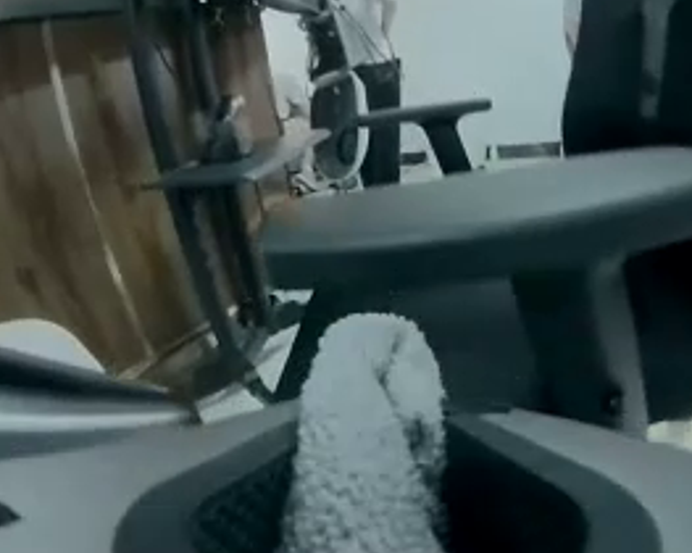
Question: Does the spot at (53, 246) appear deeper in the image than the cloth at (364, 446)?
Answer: Yes

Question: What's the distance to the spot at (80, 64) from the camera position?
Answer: ~70.7 cm

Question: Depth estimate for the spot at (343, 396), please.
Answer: ~9.9 cm

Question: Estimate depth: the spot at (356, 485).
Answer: ~8.2 cm

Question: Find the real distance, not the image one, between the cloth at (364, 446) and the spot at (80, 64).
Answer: ~97.5 cm

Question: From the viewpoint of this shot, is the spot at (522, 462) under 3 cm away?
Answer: No

